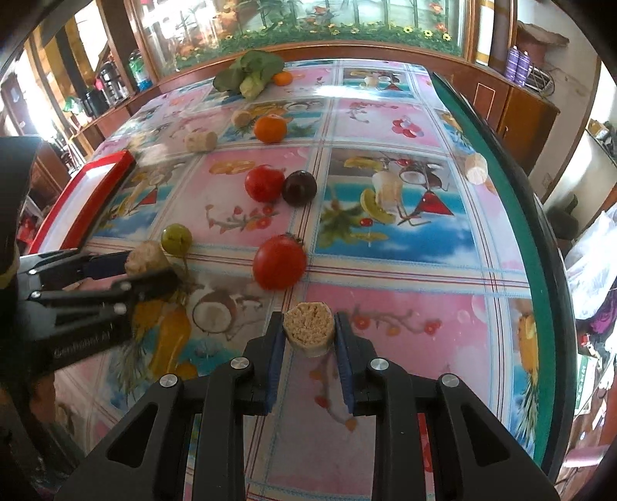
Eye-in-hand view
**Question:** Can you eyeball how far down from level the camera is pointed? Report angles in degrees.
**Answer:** 57

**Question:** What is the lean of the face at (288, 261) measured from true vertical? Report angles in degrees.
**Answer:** 51

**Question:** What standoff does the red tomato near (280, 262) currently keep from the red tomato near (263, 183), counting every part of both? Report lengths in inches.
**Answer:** 2.1

